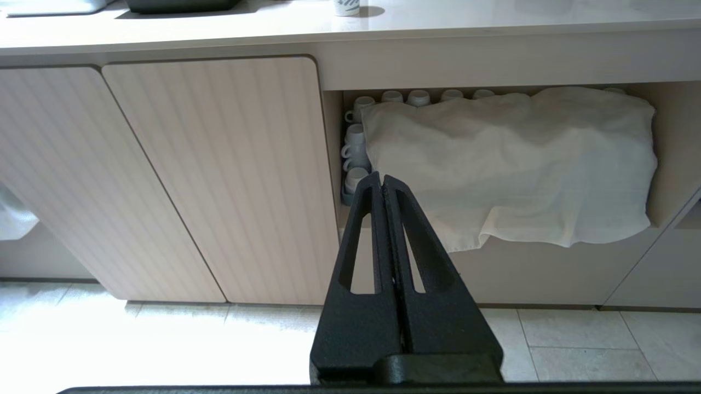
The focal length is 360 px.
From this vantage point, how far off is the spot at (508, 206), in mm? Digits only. 908
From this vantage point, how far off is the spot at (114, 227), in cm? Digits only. 97.1
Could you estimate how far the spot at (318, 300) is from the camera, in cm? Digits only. 113.2
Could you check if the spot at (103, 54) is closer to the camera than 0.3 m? No.
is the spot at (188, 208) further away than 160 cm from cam No.
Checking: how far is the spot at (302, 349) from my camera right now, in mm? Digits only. 1102
